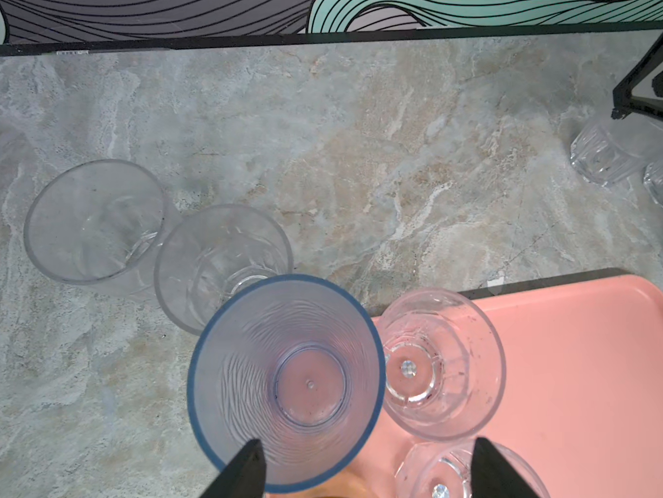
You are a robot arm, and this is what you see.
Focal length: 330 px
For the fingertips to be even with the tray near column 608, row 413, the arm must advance 13.7 cm.
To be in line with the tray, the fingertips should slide 20.8 cm to the right.
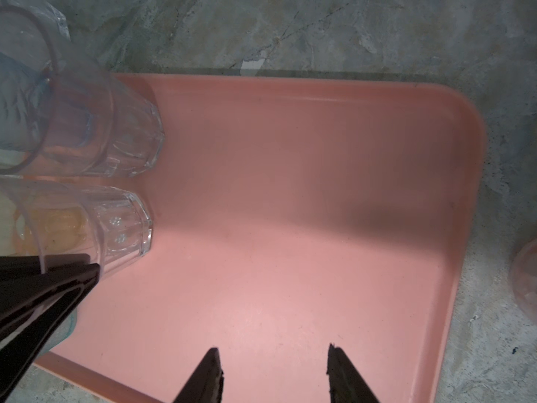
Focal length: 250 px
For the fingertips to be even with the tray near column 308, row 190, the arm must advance 11.1 cm.
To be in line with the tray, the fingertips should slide 2.9 cm to the right.
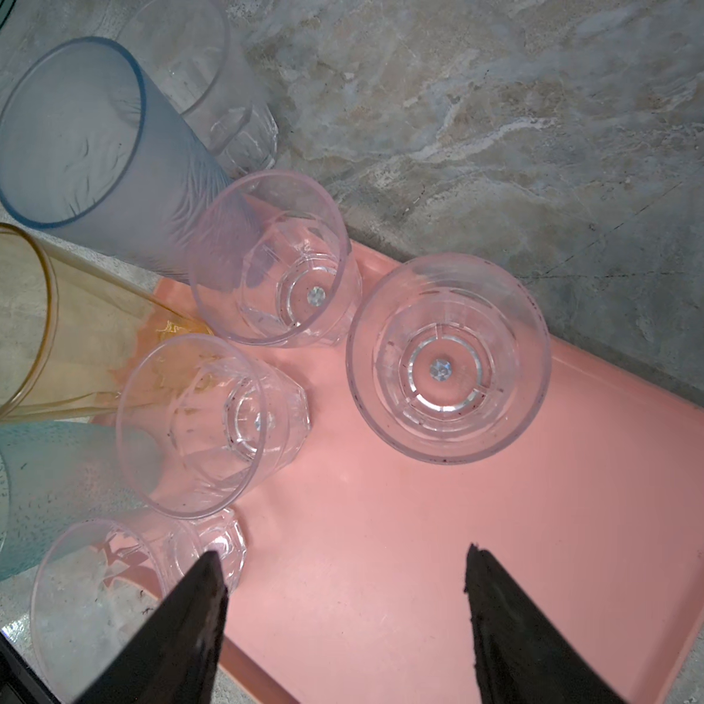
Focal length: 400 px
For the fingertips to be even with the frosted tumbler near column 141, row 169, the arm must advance 12.3 cm.
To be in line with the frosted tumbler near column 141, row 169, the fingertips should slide 8.7 cm to the left.
